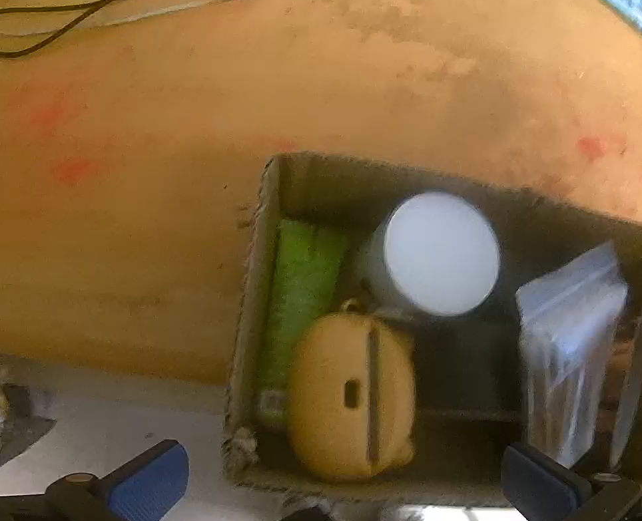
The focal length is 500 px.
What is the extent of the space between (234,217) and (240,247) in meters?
0.016

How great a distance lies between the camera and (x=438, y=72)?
0.283 metres

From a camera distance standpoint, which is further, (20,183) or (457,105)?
(457,105)

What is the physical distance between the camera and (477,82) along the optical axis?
0.284m

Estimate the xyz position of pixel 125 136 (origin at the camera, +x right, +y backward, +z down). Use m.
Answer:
(-0.100, -0.241, -0.067)

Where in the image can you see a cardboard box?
(251, 288)

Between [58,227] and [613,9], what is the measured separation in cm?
41.9

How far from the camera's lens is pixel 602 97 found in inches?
11.55

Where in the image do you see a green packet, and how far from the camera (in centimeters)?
(300, 295), 23.0 centimeters

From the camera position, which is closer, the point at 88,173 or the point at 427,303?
the point at 427,303

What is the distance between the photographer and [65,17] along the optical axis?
26.0cm

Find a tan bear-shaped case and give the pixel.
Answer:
(353, 398)

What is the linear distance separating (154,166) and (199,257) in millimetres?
54

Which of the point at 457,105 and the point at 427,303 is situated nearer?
the point at 427,303

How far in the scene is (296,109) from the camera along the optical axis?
26.6 centimetres

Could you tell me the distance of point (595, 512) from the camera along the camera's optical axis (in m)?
0.073

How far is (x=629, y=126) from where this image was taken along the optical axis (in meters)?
0.290

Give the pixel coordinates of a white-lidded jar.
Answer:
(440,261)

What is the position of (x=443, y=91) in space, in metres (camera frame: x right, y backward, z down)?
(0.070, -0.279, -0.101)

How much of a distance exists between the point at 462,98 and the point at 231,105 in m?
0.131

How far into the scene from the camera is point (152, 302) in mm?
220
